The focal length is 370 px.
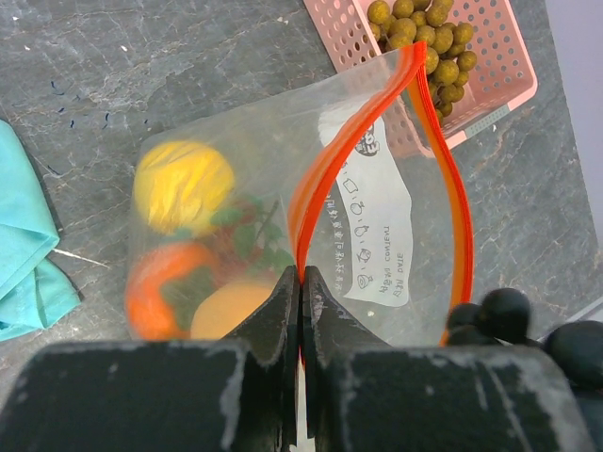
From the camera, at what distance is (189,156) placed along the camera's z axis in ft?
0.909

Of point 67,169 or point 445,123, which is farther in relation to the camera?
point 445,123

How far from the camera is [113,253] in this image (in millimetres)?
319

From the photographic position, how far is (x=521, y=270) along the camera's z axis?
53.5 cm

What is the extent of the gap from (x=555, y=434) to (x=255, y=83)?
0.392m

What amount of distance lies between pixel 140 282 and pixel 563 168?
63.5cm

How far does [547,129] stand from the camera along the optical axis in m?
0.572

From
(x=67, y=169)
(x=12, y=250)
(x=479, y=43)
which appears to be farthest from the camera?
(x=479, y=43)

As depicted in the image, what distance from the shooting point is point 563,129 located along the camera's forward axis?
588mm

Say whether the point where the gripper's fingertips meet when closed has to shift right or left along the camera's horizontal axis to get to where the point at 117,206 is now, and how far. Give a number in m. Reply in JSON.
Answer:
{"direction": "left", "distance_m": 0.165}

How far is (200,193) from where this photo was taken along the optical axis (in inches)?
11.06

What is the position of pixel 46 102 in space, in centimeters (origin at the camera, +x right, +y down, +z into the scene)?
(-21.7, -10.2, 30.2)

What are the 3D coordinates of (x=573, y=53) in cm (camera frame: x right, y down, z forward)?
(43.1, -27.9, 58.9)

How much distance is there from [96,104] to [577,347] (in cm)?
36.4

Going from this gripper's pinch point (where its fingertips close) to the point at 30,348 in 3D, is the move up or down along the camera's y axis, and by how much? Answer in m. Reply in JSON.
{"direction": "down", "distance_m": 0.080}

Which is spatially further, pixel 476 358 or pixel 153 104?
pixel 153 104

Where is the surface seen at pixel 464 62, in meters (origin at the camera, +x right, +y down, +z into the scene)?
(0.178, -0.184, 0.412)

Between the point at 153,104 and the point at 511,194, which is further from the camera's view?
the point at 511,194

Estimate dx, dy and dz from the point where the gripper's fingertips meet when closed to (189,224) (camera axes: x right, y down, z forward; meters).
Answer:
(-0.088, -0.020, 0.135)

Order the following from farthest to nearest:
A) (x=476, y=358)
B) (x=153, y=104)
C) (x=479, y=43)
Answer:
(x=479, y=43) > (x=153, y=104) > (x=476, y=358)

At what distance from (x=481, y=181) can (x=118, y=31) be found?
1.522ft

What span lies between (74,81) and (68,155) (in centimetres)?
6.5

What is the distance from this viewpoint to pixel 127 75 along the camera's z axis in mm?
328

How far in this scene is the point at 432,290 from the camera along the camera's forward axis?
1.524 ft

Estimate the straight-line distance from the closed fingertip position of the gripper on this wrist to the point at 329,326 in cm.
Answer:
6.4

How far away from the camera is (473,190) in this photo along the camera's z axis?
1.642ft

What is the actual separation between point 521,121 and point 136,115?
0.526 metres
